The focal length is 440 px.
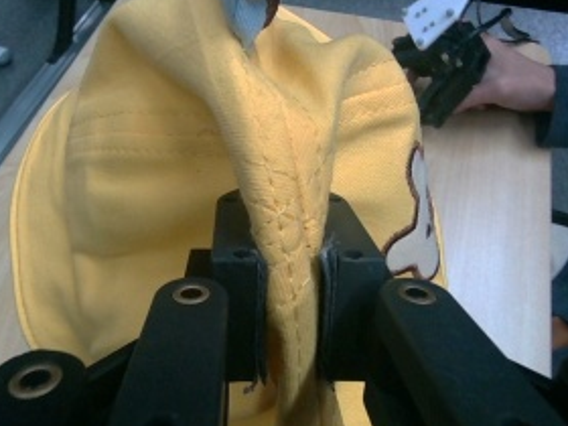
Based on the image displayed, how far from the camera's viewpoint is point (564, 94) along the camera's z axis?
0.47m

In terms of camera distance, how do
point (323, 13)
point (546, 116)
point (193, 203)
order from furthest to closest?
point (323, 13)
point (546, 116)
point (193, 203)

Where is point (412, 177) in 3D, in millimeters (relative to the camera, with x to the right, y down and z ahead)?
(43, -12, 155)

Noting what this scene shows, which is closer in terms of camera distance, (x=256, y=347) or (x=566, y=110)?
(x=256, y=347)

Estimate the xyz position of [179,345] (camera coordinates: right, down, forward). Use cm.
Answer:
(-1.5, 1.9, 6.0)

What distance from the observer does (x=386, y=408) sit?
0.07 metres

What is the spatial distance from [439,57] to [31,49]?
1.52m

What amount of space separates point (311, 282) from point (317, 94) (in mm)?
51

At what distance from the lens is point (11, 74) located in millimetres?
1404

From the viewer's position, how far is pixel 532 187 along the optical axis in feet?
1.59

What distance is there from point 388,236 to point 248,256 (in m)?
0.08

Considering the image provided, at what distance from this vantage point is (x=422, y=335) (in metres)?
0.07

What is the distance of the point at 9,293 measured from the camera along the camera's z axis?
1.363 ft

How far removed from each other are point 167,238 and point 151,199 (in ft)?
0.05

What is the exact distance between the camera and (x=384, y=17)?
146.4 centimetres

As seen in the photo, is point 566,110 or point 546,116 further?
point 546,116

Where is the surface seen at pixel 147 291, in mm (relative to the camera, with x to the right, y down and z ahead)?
(-50, 28, 156)

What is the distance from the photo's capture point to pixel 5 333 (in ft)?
1.30

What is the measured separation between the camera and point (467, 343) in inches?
2.53

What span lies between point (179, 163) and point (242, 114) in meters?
0.07

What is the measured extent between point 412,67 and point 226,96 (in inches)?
18.05

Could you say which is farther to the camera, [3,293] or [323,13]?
[323,13]

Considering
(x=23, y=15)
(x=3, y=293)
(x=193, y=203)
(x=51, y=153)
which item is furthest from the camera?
(x=23, y=15)
